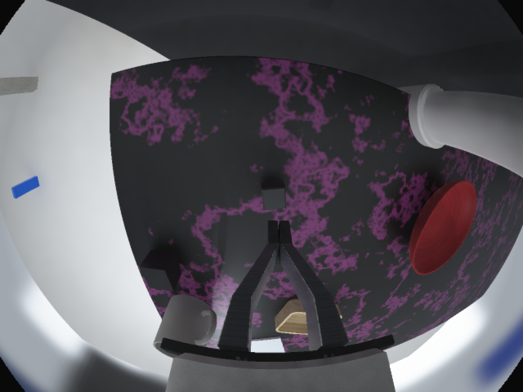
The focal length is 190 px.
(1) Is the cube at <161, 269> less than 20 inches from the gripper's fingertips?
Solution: yes
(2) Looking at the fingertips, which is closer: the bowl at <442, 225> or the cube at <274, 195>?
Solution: cube
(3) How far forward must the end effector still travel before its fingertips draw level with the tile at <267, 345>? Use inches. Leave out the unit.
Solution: 0.8
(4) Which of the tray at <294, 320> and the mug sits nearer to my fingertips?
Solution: mug
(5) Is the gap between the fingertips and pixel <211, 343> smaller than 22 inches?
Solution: yes
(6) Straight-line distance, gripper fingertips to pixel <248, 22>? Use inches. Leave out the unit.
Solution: 10.3
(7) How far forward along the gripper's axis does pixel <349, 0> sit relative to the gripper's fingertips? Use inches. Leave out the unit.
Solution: 3.1
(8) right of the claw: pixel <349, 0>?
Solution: yes
